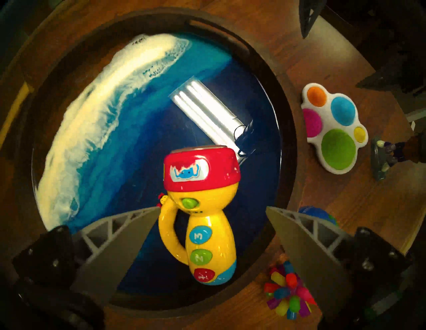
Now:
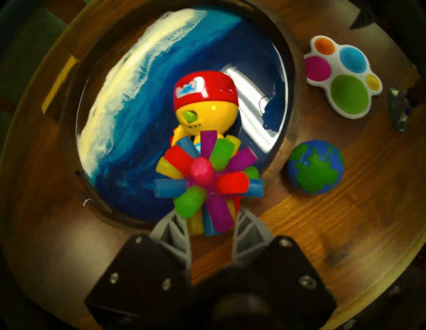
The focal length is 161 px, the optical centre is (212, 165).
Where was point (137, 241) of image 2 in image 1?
on the gripper
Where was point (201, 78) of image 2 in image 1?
[205, 162]
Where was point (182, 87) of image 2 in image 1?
[179, 169]
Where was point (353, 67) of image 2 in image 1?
[343, 119]
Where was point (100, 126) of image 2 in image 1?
[60, 179]
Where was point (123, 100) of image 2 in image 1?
[88, 149]
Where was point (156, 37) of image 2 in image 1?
[128, 68]
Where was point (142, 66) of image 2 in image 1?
[110, 106]
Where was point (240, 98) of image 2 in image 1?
hidden
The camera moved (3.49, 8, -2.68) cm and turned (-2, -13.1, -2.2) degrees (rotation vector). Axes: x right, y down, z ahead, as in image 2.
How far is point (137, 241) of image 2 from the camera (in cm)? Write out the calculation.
Match in image 1: it moves with the camera, so can't triangulate
Depth ≈ 7.7 cm
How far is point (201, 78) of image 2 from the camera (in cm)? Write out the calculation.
Match in image 1: (205, 162)
Lens distortion: small
With the camera's turn undone = (205, 162) rotated by (2, 13.1, 2.2) degrees = (242, 157)
Disparity in y = 157 - 78 = 79 px
Pixels from centre = 157 - 165 = -8 px
Depth = (focal length * move down - pixels from centre * move ahead) / disparity = (161 * 8 - (-8) * (-2.68)) / 79 = (1288 - 21.44) / 79 = 1266.56 / 79 = 16.0 cm
